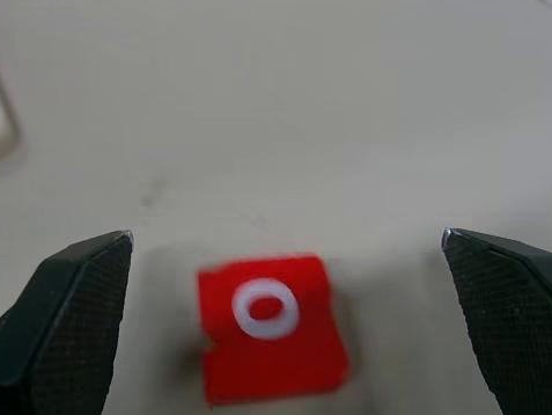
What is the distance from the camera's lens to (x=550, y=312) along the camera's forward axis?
69 millimetres

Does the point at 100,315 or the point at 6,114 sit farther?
the point at 6,114

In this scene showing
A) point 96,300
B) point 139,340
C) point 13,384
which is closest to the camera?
point 13,384

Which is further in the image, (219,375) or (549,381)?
(219,375)

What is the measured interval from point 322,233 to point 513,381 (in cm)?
5.1

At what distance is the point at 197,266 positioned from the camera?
109 mm

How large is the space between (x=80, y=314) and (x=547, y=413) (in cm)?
7.1

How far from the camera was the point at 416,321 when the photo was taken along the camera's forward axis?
0.341 ft

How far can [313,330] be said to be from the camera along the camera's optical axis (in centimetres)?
10.0

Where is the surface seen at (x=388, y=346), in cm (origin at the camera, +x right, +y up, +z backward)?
(2.4, -3.0, -10.1)

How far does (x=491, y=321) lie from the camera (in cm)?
8.5

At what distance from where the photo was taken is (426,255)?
113 mm

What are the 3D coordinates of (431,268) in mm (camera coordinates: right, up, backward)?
(37, -14, -111)

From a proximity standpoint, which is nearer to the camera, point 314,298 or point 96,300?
point 96,300

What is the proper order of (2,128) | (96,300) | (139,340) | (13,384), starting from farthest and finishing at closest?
(2,128) > (139,340) > (96,300) > (13,384)

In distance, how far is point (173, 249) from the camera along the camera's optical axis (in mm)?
111

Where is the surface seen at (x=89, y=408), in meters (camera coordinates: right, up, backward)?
(-0.030, -0.032, -0.071)

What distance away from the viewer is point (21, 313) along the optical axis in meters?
0.061

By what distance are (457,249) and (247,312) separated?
0.048 meters

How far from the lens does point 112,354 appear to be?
0.087 m

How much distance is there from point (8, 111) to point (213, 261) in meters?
0.082
